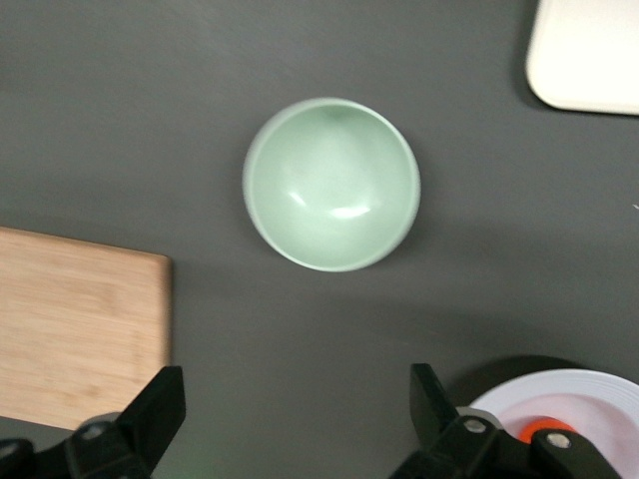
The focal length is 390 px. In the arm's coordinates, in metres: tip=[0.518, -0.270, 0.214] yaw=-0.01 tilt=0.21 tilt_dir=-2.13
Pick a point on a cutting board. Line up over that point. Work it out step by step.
Cutting board: at (85, 304)
Where the gripper would land: (332, 265)
Offset right in the picture ~ -0.265 m
Offset up in the picture ~ -0.062 m
Picture right, in the arm's axes = (cos(yaw), sin(yaw)) = (cos(-0.01), sin(-0.01)) = (1.000, -0.010)
Picture up, in the arm's axes = (-sin(yaw), cos(yaw)) = (0.010, 1.000)
Move = offset right * picture right + offset up * picture up = -0.265 * (1.000, -0.010) + (-0.062) * (0.010, 1.000) = (-0.266, -0.059) m
Goal = tip + move = (0.518, -0.270) + (-0.266, -0.059) = (0.252, -0.329) m
Distance to move = sqrt((-0.266)**2 + (-0.059)**2) = 0.272 m
Lined up already (within 0.02 m)? 0.272 >= 0.02, so no
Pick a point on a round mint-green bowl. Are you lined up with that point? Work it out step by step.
Round mint-green bowl: at (331, 179)
Where the gripper would land: (332, 265)
Offset right in the picture ~ -0.004 m
Offset up in the picture ~ 0.067 m
Picture right, in the arm's axes = (cos(yaw), sin(yaw)) = (cos(-0.01), sin(-0.01)) = (1.000, -0.010)
Picture up, in the arm's axes = (-sin(yaw), cos(yaw)) = (0.010, 1.000)
Move = offset right * picture right + offset up * picture up = -0.004 * (1.000, -0.010) + 0.067 * (0.010, 1.000) = (-0.003, 0.067) m
Goal = tip + move = (0.518, -0.270) + (-0.003, 0.067) = (0.515, -0.203) m
Distance to move = sqrt((-0.003)**2 + 0.067**2) = 0.067 m
Lined up (within 0.02 m)? 0.067 >= 0.02, so no
